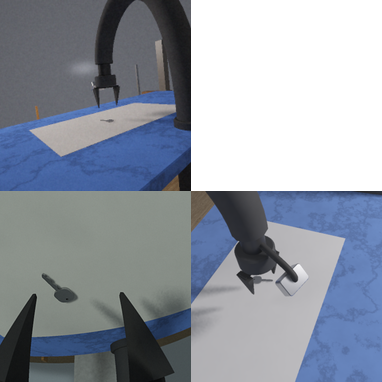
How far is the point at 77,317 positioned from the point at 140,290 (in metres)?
0.12

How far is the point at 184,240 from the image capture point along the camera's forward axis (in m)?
0.13

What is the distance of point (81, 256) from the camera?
13.8cm

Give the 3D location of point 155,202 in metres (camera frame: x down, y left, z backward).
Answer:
(-0.082, -0.064, -0.100)

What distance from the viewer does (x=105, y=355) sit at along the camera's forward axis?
175.3 centimetres

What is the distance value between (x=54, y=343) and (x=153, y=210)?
0.35m

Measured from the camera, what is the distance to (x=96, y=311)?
0.698 feet

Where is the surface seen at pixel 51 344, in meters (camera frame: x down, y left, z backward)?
(0.161, 0.118, -0.314)

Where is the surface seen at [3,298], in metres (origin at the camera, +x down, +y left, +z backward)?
(0.020, 0.149, -0.172)

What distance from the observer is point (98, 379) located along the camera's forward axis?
151.2 centimetres

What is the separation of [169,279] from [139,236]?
0.301 ft

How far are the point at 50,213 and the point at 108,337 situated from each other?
28.7 centimetres

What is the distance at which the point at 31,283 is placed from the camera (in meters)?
0.16

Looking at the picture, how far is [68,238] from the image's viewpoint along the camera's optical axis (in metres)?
0.12

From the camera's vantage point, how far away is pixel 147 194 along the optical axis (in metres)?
0.10

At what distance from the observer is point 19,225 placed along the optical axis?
0.10m
